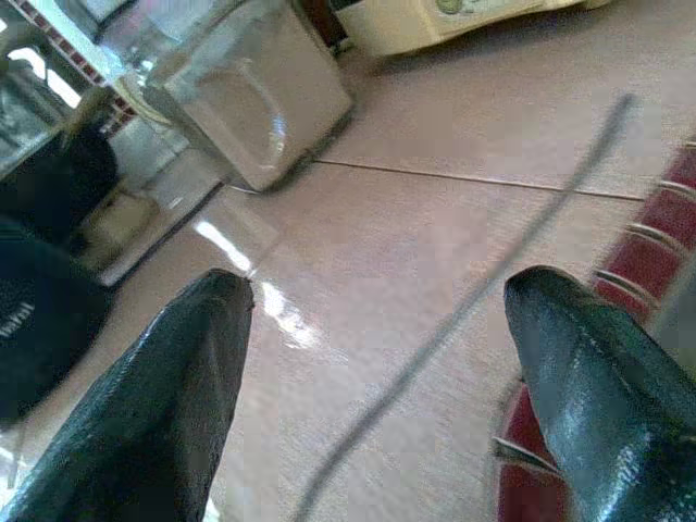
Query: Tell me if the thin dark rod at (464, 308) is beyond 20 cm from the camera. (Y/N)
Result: N
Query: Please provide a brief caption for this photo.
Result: Gripper above a tiled surface
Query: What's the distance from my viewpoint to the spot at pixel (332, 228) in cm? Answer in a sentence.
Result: The camera's distance to the spot at pixel (332, 228) comes out to 24.6 cm.
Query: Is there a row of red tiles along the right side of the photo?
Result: Yes, a row of red tiles runs along the right side.
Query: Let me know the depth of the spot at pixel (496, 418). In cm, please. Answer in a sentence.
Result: Looking through the camera, the spot at pixel (496, 418) is about 11.9 cm away.
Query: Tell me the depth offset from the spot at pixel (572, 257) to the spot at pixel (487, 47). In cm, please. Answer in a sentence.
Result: The depth of the spot at pixel (487, 47) exceeds that of the spot at pixel (572, 257) by 14.5 cm.
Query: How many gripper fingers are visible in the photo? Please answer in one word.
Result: Two
